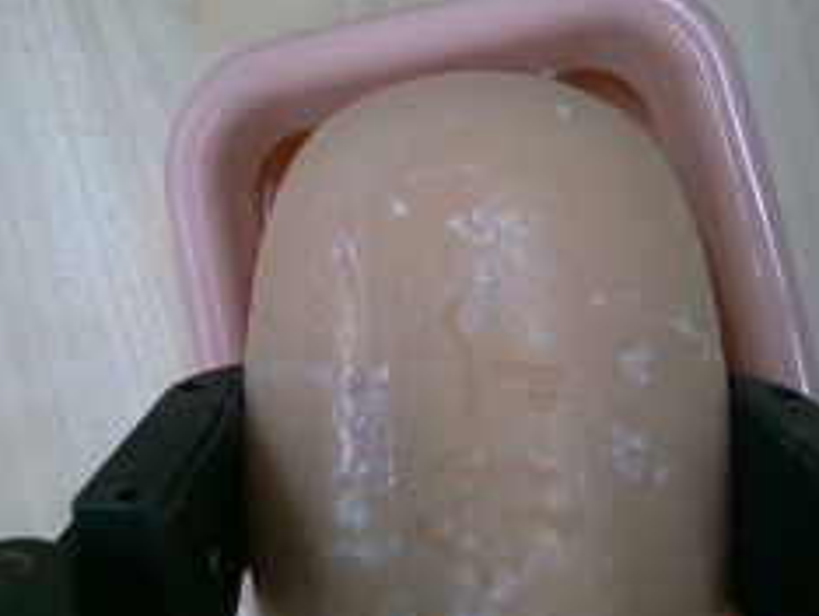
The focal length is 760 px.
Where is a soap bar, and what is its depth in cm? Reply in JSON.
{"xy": [488, 411], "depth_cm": 6.9}
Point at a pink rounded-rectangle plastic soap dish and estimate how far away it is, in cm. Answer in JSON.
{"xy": [586, 22], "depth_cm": 10.9}
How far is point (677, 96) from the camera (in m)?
0.109
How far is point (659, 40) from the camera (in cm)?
10.8
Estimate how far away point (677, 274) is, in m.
0.075
